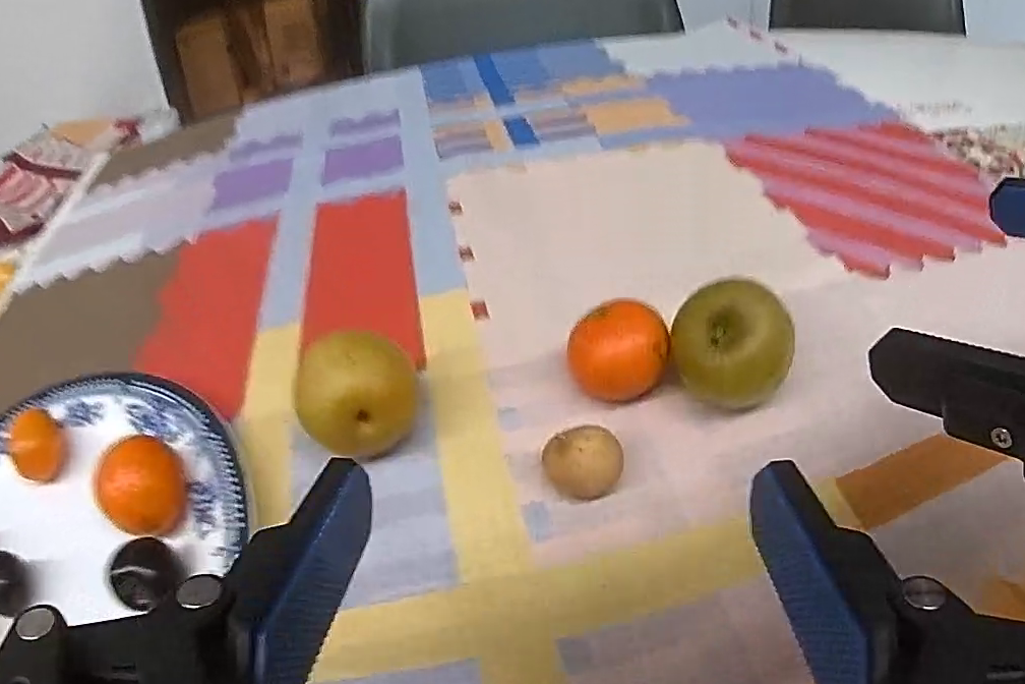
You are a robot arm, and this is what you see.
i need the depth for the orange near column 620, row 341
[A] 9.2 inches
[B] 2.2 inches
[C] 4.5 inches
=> A
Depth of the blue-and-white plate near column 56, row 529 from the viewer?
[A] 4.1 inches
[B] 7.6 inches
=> B
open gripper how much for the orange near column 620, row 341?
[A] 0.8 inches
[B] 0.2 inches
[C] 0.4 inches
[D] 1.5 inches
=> D
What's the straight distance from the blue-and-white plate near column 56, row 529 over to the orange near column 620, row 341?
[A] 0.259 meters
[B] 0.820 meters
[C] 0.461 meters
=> A
